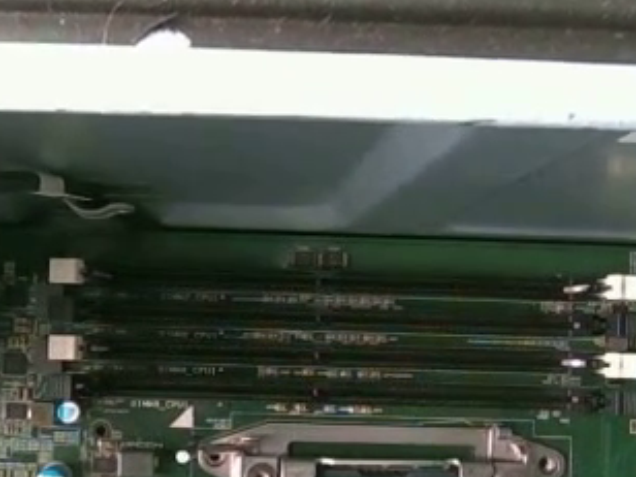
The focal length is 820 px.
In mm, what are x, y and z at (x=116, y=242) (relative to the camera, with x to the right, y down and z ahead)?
(-57, 1, 227)

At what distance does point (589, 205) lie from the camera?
0.193m

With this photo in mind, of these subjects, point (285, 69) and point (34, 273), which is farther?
point (34, 273)

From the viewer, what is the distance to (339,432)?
0.747ft

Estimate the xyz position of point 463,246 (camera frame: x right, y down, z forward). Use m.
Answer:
(0.040, 0.003, 0.238)

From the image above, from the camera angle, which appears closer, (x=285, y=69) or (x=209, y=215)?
(x=285, y=69)

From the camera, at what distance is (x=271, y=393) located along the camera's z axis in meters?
0.227

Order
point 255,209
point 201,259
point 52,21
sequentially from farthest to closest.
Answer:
1. point 201,259
2. point 255,209
3. point 52,21

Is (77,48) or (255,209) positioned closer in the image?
(77,48)

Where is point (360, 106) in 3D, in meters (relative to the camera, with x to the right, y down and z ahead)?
(0.004, -0.013, 0.086)

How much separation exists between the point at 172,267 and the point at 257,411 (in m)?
0.047

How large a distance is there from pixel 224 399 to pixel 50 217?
0.228 ft

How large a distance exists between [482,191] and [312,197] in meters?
0.038

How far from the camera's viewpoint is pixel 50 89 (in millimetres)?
82

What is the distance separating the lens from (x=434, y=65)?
8.7 cm

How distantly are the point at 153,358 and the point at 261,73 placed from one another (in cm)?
15.3

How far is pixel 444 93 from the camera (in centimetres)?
8.7

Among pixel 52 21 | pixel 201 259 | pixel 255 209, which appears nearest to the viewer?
pixel 52 21

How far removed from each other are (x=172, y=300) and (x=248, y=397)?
0.035 meters

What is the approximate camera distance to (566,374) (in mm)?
236

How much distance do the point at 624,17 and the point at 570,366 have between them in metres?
0.162

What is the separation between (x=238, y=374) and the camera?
0.226 m

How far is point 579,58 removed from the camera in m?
0.089
